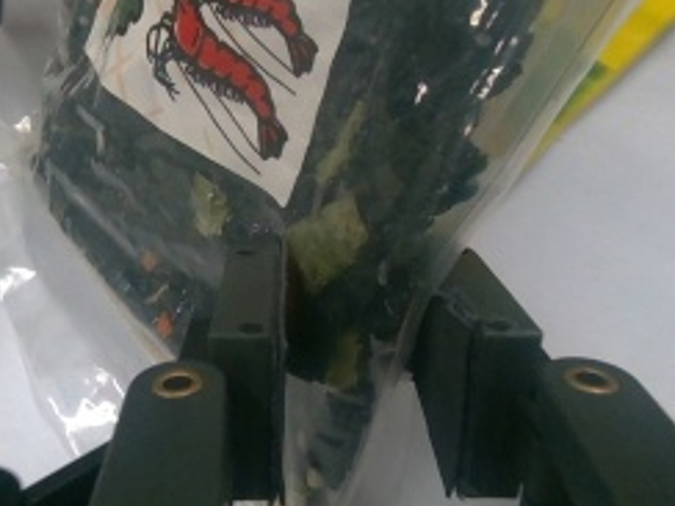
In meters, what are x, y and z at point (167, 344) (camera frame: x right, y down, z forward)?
(-0.040, 0.021, 0.139)

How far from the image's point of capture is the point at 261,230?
11.0 cm

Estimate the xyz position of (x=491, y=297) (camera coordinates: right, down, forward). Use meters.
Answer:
(0.021, 0.006, 0.084)

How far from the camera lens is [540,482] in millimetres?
72

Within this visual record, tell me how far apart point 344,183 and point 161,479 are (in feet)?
0.18

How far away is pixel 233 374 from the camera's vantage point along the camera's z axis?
0.07m

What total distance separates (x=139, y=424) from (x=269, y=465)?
0.74 inches

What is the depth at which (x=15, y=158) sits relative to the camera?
7.90 inches

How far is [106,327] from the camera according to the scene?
0.513ft

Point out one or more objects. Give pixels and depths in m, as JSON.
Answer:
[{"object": "seaweed bag", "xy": [264, 64], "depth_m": 0.112}]

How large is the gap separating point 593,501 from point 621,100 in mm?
185

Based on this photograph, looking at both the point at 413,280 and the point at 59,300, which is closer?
the point at 413,280

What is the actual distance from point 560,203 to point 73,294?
0.464ft

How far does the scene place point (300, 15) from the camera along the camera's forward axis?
102 millimetres

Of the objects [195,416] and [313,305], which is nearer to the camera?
[195,416]

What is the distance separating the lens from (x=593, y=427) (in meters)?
0.06

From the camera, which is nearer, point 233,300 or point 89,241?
point 233,300

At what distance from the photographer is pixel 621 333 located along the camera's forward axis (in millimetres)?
151
